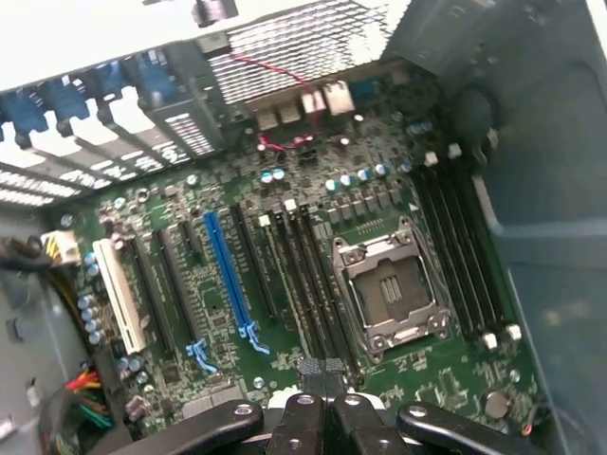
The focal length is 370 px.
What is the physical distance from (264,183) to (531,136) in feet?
0.609

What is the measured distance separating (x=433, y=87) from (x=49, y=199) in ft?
1.017

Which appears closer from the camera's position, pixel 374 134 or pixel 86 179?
pixel 86 179

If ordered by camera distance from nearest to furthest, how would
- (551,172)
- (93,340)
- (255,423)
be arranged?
(255,423)
(551,172)
(93,340)

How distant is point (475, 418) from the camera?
29.8 centimetres

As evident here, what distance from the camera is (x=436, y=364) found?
0.977ft

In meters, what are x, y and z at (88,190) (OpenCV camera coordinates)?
(-0.160, -0.031, 0.277)

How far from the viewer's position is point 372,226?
299 millimetres

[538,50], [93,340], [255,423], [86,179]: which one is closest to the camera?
[255,423]

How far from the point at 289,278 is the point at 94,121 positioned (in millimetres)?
170

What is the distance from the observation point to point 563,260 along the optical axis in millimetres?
233

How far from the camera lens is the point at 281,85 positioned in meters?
0.257

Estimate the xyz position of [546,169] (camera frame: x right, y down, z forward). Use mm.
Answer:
(149, -38, 226)

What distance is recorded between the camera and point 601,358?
0.750ft

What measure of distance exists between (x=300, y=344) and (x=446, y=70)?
0.224 meters

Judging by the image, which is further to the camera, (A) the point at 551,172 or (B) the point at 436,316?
(B) the point at 436,316

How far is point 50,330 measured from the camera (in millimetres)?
256

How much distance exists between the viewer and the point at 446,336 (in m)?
0.299

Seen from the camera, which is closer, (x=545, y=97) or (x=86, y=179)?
(x=545, y=97)

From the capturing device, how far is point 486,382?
30.0 cm

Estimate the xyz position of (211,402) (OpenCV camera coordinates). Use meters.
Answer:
(-0.068, 0.129, 0.280)

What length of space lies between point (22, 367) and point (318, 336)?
19.2 cm

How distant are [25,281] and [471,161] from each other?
13.15 inches
